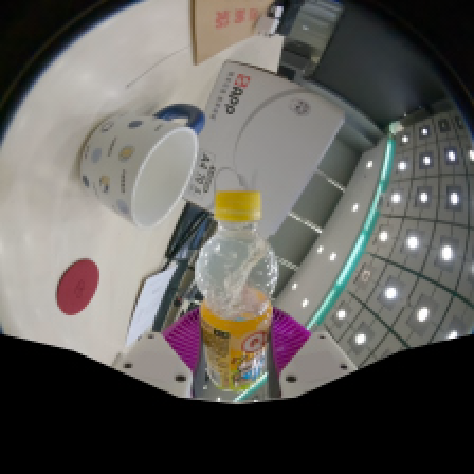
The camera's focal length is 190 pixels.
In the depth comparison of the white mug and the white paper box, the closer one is the white mug.
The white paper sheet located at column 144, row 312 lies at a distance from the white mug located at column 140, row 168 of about 0.530 metres.
